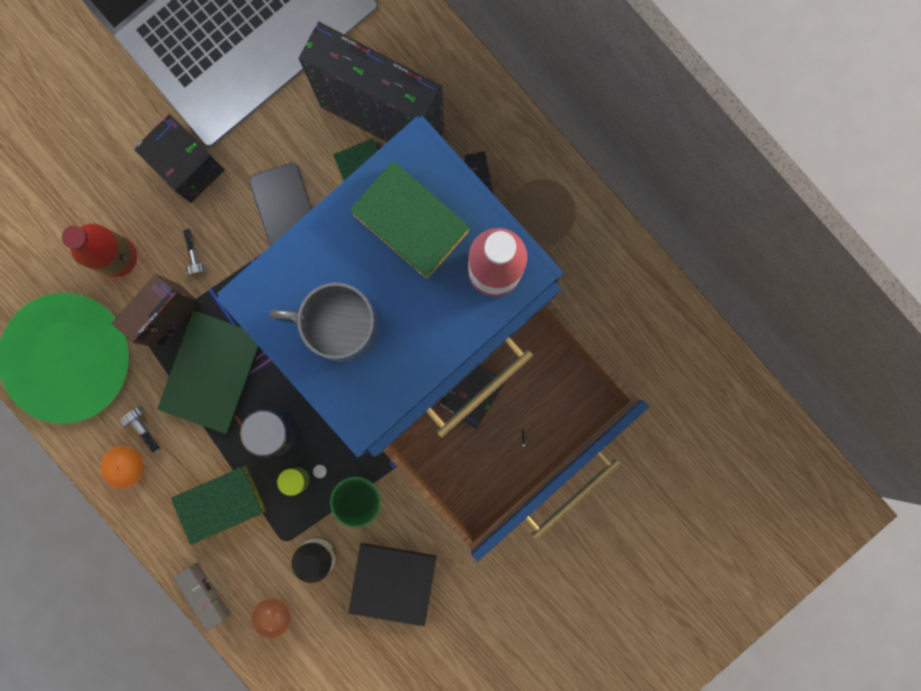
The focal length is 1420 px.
How far off is the cup at (355, 502) from whoever took this picture (centimeters)? Round it. Spell it out.
two hundred four centimetres
i need the depth for the spot at (0, 409)
(in centimeters) Round it. Spell it out.
two hundred seventy-two centimetres
Depth to the sponge at (218, 505), please. (in centimeters) Round it. Spell it out.
two hundred one centimetres
delta depth the spot at (211, 47) vs the spot at (850, 324) (centimeters)? Round it. Spell it out.
forty centimetres
Checking: how far is the bottle at (314, 560) from the coaster at (543, 210) (centimeters)? Round it. Spell it out.
sixty centimetres
Tell me the distance from the viewpoint to the spot at (811, 236). (in centimeters) Round it. Spell it out.
one hundred fifty-four centimetres
What depth does the camera see the bottle at (314, 560) at (centimeters)? Round it. Spell it out.
one hundred ninety-one centimetres
